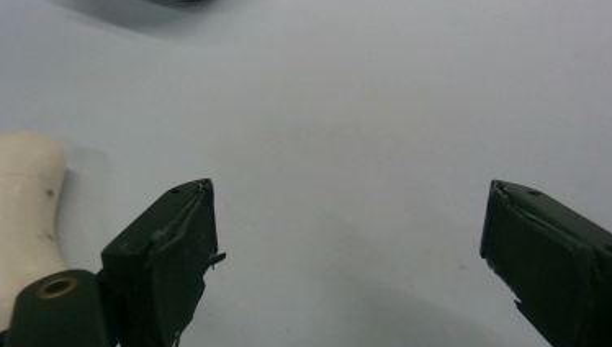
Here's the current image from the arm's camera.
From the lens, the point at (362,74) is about 0.22 m away.
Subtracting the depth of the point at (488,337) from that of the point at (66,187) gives 0.04 m.
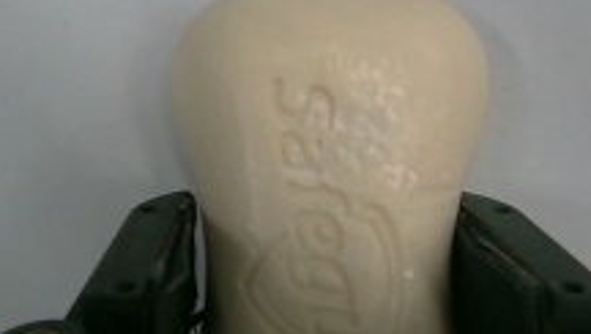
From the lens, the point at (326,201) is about 0.08 m away.
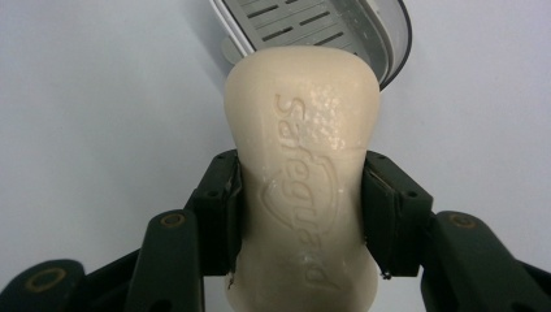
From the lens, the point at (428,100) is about 0.21 m away.
